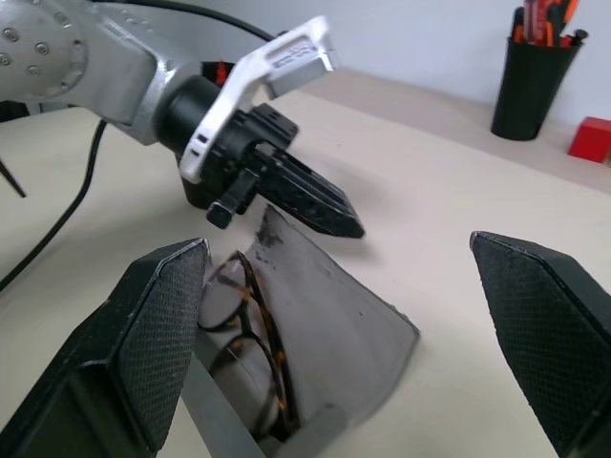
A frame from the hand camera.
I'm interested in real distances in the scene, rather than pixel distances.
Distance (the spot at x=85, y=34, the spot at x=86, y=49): 0.3 in
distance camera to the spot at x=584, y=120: 17.6 in
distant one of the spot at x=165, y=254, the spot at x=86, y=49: the spot at x=86, y=49
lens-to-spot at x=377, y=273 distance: 10.7 in
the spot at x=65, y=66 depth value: 7.9 in
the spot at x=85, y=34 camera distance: 7.9 in
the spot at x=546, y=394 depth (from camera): 2.8 in
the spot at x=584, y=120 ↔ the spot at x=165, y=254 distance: 21.0 in
